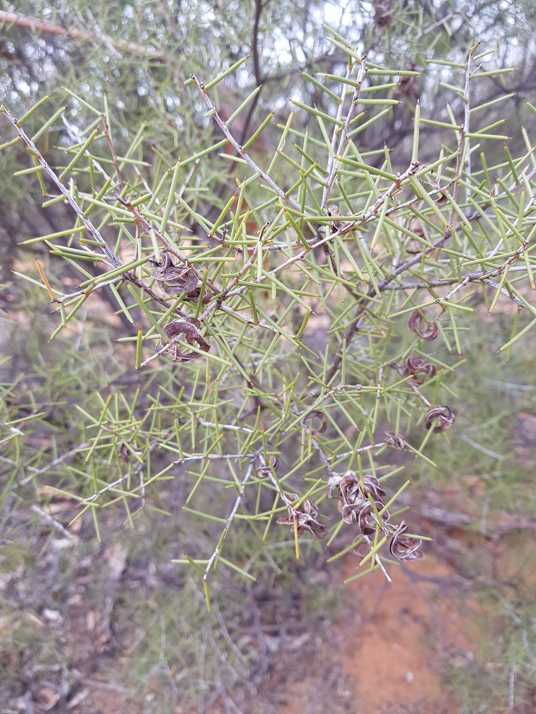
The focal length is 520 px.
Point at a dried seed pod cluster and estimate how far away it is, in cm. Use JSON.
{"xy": [368, 511], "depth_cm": 23.7}
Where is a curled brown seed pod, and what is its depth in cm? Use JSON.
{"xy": [357, 495], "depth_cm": 24.6}
